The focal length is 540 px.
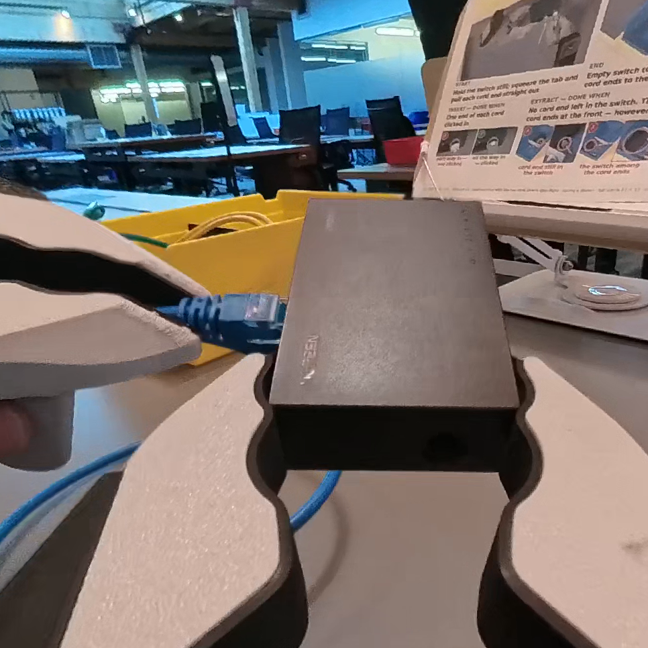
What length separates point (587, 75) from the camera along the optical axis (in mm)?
425

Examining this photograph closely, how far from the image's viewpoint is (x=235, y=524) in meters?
0.080

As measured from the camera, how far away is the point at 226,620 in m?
0.065

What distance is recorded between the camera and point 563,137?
0.429m

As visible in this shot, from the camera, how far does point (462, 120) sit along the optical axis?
51.2 cm

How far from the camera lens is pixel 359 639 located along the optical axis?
7.52 inches

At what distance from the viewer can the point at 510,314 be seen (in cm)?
51.6

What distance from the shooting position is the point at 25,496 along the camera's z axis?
1.044ft

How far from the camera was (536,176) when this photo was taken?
0.438 metres
